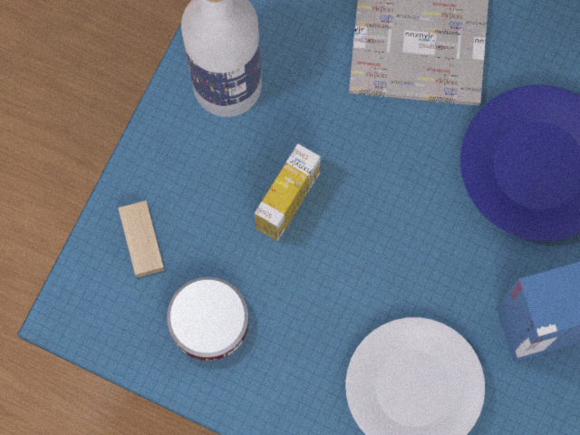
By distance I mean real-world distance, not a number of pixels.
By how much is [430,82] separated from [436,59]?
2.7 centimetres

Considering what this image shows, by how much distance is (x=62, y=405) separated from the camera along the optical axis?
231.0cm

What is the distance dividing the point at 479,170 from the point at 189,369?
0.38 metres

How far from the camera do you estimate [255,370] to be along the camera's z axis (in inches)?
64.15

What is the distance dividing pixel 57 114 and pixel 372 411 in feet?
3.26

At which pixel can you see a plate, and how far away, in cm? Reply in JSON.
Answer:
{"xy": [415, 381], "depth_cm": 162.3}

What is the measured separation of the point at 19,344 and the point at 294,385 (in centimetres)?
81.8

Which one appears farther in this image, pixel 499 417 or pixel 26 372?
pixel 26 372

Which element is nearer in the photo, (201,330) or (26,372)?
(201,330)

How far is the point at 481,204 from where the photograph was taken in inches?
65.11

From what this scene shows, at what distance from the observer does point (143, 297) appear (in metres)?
1.65

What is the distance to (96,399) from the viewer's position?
7.587 ft

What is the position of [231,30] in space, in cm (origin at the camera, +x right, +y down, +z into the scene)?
(-5.6, -18.0, 148.3)

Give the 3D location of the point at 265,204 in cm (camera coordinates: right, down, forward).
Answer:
(-2.5, -1.4, 159.5)

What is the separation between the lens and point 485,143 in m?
1.68

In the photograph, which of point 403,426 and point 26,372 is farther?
point 26,372

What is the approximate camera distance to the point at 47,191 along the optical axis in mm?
2387

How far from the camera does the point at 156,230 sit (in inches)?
65.53

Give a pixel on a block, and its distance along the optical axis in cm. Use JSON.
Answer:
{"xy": [140, 238], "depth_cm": 164.6}
